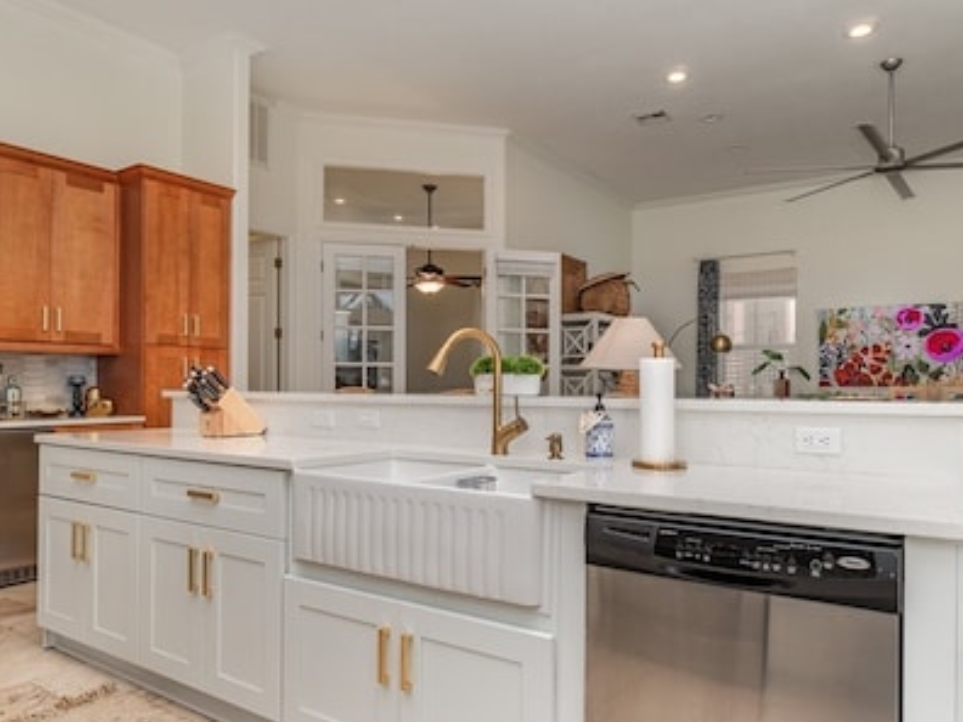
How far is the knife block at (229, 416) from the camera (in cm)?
287.7
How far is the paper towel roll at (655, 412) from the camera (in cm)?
190.3
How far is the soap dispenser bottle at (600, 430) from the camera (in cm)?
210.4
